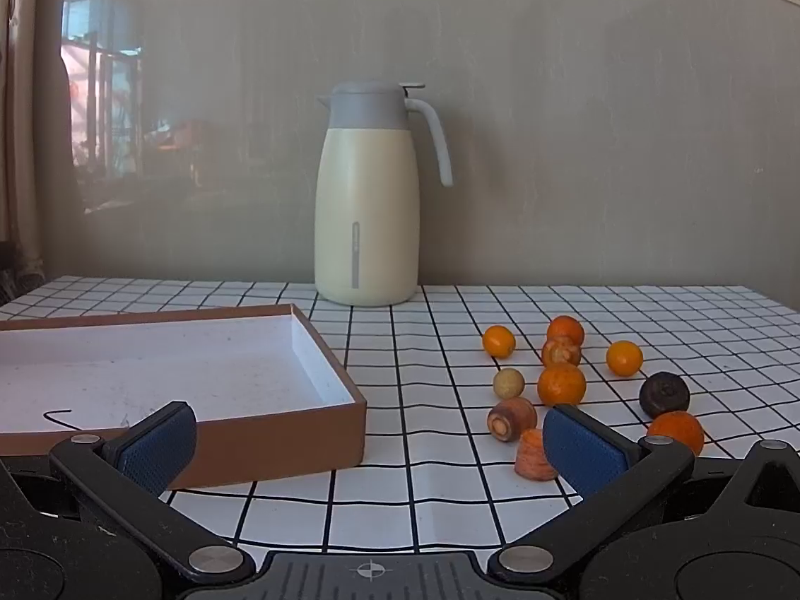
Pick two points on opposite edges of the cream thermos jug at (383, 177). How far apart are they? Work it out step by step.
Actual size ≈ 27.1 cm
Edges: (377, 304), (389, 84)
Size in pixels = √((389 - 377)² + (304 - 84)²) = 220 px
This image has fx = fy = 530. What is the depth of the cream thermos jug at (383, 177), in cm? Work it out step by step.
Depth = focal length · actual size / size in pixels = 530 · 27.1 / 220 = 65.3 cm
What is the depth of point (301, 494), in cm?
29.7
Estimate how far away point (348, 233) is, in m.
0.633
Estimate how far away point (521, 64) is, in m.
0.716
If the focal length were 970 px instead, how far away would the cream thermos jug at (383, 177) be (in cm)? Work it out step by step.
Depth = focal length · actual size / size in pixels = 970 · 27.1 / 220 = 119.5 cm
